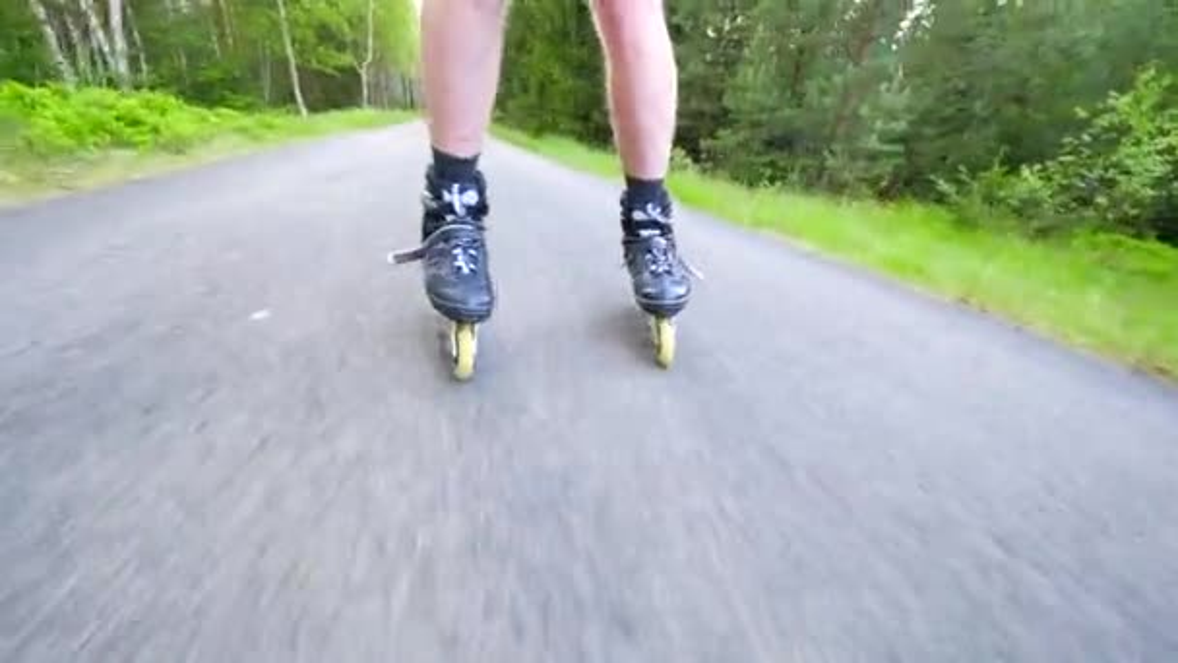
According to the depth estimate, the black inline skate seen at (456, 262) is 1.3 m from the camera.
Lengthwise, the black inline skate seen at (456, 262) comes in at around 0.3 m.
